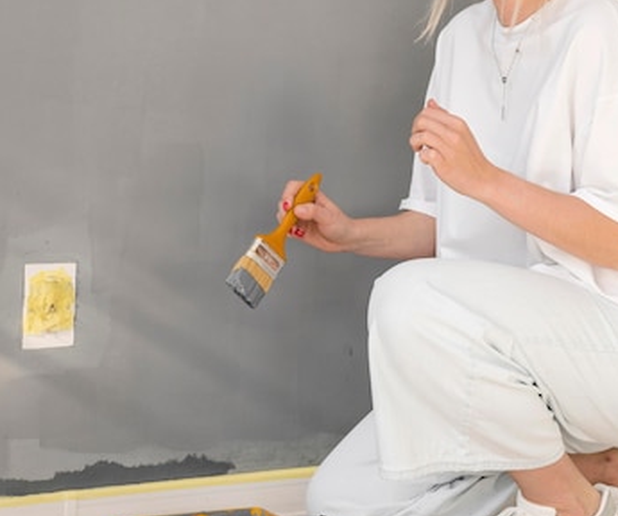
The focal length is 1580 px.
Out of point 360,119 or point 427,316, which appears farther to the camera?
point 360,119

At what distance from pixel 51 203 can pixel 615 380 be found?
0.77 meters

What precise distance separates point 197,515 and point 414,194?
0.57 metres

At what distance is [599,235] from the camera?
1.94 m

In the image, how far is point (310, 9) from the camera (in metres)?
2.30

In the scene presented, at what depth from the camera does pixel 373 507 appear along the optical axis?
2139 millimetres

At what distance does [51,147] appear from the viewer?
2097 mm

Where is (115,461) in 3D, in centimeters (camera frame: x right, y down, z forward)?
(-27, 28, 220)

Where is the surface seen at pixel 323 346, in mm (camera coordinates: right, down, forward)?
(21, 133, 2368)

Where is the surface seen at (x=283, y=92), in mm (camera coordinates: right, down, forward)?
(-36, -240, 2285)

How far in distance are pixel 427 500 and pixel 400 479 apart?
0.64 feet

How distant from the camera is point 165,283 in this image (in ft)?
7.25

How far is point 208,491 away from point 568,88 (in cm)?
77

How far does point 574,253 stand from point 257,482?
0.63m

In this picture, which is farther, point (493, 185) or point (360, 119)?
point (360, 119)

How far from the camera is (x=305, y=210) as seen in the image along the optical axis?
216 cm

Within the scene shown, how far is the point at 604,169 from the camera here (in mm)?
1941

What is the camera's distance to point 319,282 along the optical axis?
92.7 inches

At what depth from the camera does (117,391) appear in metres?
2.19

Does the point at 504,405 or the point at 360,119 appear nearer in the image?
the point at 504,405

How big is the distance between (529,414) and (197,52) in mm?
694
